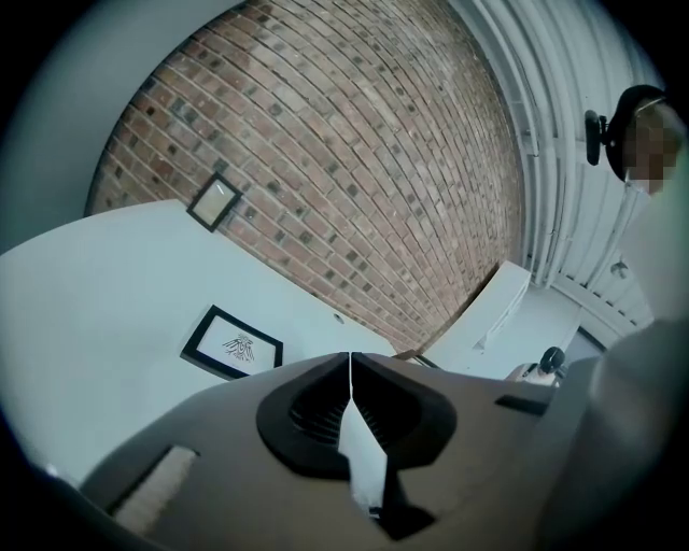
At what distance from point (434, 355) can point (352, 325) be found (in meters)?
0.878

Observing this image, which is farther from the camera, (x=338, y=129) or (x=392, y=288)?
(x=392, y=288)

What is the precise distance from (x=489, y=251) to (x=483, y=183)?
1.819 ft

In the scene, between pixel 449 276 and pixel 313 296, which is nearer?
pixel 313 296

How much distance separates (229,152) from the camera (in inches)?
13.28

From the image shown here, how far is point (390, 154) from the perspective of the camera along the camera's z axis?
1.608 ft

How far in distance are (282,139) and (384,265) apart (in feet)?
1.975

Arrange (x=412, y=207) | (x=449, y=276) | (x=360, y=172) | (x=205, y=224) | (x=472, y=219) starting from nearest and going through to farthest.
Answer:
(x=205, y=224), (x=360, y=172), (x=412, y=207), (x=472, y=219), (x=449, y=276)

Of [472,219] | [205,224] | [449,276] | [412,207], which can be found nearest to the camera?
[205,224]

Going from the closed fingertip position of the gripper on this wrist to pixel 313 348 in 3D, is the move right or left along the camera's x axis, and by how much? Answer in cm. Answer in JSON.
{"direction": "left", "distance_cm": 8.6}

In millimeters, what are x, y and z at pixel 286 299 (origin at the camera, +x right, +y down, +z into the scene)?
(-174, 74, 458)

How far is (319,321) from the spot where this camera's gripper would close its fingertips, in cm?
41.6

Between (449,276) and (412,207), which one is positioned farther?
(449,276)

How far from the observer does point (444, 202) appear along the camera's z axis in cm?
66.2

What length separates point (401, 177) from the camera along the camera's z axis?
54.3cm

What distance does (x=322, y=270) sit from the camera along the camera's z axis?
0.616 meters

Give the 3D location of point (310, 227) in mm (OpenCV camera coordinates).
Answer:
(-119, -158, 526)

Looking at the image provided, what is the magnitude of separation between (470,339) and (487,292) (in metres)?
0.414

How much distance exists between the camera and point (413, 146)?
0.499 meters

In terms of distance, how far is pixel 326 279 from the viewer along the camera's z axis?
25.15 inches

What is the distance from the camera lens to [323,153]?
1.408 feet

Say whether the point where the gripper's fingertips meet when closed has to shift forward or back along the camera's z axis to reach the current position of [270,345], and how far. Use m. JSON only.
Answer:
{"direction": "forward", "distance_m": 0.153}

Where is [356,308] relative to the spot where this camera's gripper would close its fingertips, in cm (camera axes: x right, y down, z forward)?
(4.4, 10.9, 65.9)

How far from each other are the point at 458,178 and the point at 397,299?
69.2 centimetres

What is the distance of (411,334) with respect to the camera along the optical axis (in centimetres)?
108.3

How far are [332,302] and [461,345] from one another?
106.9 centimetres

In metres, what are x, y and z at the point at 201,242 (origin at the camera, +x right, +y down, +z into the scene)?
(-0.359, -0.080, 0.323)
